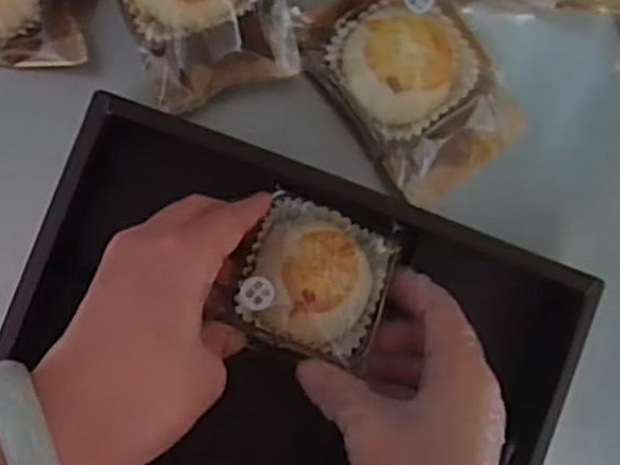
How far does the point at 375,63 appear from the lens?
1.226 ft

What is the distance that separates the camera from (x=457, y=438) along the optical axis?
0.306m

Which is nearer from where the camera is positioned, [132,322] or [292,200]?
[132,322]

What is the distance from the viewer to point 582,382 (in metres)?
0.442

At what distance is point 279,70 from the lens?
384 mm

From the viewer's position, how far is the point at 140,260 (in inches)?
11.30

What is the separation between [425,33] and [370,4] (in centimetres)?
3.3

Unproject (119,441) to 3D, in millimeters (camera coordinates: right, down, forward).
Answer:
(-64, 71, 261)

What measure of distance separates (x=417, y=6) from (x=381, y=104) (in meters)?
0.055

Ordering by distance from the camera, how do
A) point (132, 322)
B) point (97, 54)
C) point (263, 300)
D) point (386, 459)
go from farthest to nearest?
1. point (97, 54)
2. point (263, 300)
3. point (386, 459)
4. point (132, 322)

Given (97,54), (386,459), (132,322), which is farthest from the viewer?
(97,54)

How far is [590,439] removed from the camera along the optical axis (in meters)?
0.437

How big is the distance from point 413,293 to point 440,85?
10.9 cm

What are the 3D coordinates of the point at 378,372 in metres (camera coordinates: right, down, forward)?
(0.032, 0.066, 0.363)

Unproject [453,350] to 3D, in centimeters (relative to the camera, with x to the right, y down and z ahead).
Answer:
(6.0, 5.0, 32.7)

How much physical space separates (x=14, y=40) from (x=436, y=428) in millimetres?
277

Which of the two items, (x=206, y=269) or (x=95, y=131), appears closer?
(x=206, y=269)

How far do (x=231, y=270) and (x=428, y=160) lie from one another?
119 mm

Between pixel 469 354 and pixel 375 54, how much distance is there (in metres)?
0.150

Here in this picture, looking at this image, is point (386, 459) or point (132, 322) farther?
point (386, 459)

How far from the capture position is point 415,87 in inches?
15.03

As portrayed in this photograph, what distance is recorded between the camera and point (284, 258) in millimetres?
349

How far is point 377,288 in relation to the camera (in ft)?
1.216
